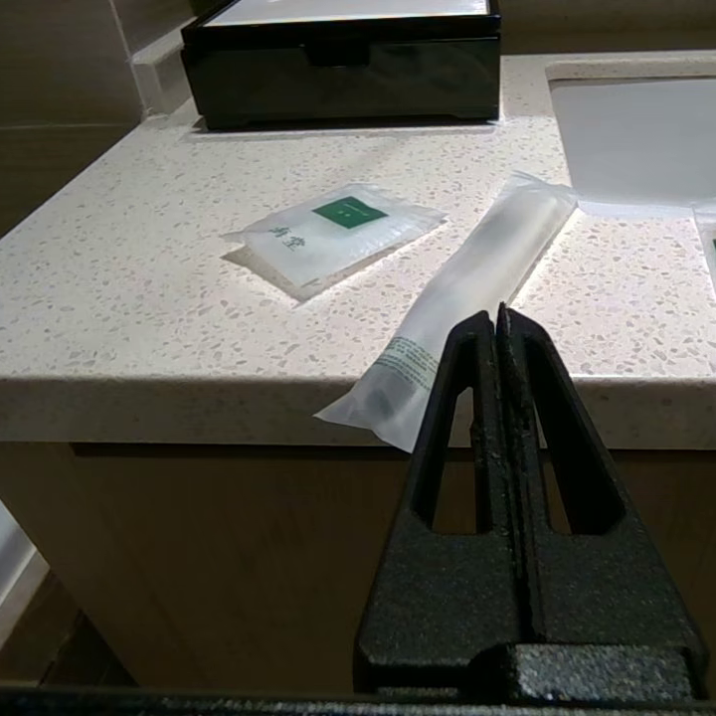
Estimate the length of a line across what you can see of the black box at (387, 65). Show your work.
Actual size ≈ 21.3 cm
Opposite edges: (184, 65), (499, 65)
Size in the image = 499 - 184 = 315 px
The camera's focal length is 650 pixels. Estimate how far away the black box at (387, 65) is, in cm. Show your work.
Depth = focal length · actual size / size in the image = 650 · 21.3 / 315 = 44.0 cm
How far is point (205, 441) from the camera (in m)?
0.277
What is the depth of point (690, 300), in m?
0.278
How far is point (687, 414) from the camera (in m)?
0.249
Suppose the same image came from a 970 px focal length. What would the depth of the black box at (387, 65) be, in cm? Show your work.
Depth = focal length · actual size / size in the image = 970 · 21.3 / 315 = 65.6 cm
